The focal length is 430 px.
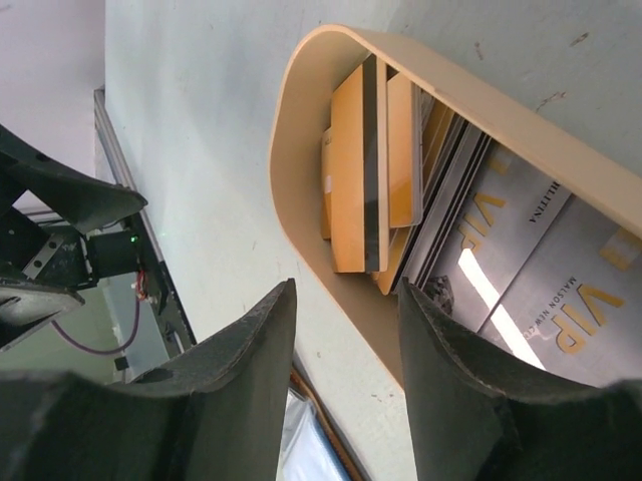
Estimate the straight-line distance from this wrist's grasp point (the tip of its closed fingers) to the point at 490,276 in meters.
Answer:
0.053

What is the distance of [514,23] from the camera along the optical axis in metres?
0.145

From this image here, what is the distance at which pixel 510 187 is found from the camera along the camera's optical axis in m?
0.142

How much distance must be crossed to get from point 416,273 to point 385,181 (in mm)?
41

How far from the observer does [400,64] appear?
0.442ft

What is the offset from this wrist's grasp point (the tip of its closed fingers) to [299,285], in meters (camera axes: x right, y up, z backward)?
(-0.023, -0.014, -0.152)

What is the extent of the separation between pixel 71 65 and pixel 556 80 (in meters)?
0.773

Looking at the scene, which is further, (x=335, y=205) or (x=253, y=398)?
(x=335, y=205)

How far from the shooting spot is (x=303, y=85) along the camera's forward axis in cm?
19.5

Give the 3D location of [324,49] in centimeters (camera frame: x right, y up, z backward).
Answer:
(0.2, 7.8, -17.8)

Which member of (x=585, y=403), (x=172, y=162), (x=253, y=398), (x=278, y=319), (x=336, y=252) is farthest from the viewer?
(x=172, y=162)

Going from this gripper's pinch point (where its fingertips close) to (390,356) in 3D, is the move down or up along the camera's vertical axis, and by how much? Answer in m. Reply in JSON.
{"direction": "down", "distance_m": 0.029}

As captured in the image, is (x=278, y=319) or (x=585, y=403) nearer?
(x=585, y=403)

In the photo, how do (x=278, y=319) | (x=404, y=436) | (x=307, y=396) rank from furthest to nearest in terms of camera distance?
(x=307, y=396) → (x=404, y=436) → (x=278, y=319)

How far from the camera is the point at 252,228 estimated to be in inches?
13.65

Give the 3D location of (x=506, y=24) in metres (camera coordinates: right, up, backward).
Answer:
(0.065, 0.076, -0.148)

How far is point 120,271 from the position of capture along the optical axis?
0.632 meters

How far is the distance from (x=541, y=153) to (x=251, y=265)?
282mm

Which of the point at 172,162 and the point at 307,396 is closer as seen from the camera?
the point at 307,396

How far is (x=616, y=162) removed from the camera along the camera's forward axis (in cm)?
12.6

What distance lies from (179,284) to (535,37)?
1.636 ft

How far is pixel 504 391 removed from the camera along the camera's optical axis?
0.061 m

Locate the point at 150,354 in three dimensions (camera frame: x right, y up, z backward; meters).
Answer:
(-0.292, -0.196, -0.763)

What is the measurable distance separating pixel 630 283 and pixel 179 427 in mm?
123

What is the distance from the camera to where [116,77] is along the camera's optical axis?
62.8 cm

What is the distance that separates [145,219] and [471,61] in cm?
54.9

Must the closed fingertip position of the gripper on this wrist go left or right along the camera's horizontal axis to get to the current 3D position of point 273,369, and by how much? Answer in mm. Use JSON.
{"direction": "left", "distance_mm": 20}
